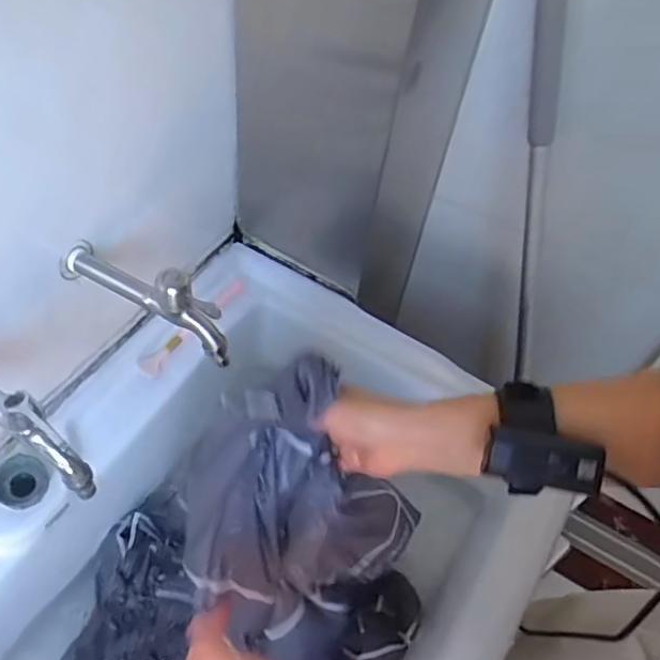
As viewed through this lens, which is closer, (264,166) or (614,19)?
(614,19)

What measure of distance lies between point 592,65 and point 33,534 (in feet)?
2.586

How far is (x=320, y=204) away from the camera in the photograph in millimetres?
1066

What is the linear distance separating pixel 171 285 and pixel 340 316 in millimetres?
319

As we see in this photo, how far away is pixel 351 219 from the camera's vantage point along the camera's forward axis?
1058 millimetres

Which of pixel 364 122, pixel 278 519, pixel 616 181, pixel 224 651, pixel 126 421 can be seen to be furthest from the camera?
pixel 364 122

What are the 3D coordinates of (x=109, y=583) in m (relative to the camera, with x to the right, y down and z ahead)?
(-0.251, 0.287, 0.658)

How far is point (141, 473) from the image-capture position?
763 mm

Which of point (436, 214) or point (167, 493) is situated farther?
point (436, 214)

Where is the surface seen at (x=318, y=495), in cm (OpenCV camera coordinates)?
(-1.1, 13.3, 48.2)

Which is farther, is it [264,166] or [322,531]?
[264,166]

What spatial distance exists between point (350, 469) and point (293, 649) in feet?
0.836

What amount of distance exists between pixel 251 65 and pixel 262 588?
0.708m

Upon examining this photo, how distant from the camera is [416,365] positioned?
766 millimetres

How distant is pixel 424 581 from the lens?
0.694m

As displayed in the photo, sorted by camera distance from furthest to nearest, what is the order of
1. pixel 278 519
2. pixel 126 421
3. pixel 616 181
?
1. pixel 616 181
2. pixel 126 421
3. pixel 278 519

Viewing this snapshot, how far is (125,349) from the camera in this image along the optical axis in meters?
0.695

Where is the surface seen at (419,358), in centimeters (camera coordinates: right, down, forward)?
(10.7, 3.7, 76.5)

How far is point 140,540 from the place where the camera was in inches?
26.56

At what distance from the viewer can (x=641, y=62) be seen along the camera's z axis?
744mm

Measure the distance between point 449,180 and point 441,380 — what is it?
29.7cm

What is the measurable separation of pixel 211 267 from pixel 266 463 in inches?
14.47

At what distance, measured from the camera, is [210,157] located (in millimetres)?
767
